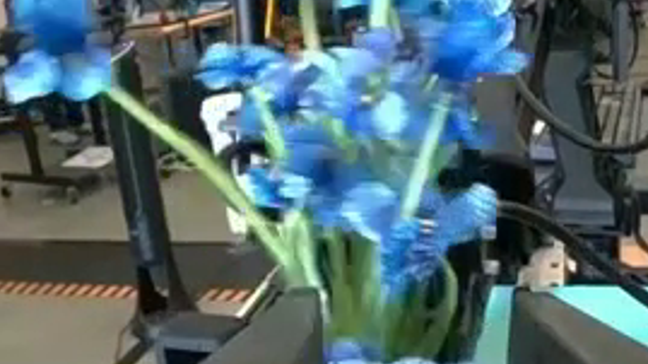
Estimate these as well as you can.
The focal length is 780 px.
Prompt: Would you say the point at (107, 312) or the point at (526, 353) is farther from the camera?
Response: the point at (107, 312)

Prompt: Would you say the point at (49, 237) or the point at (543, 350) is farther from the camera?
Response: the point at (49, 237)

Prompt: Would you say the point at (249, 362) or the point at (218, 220) is farther from the camera?
Response: the point at (218, 220)

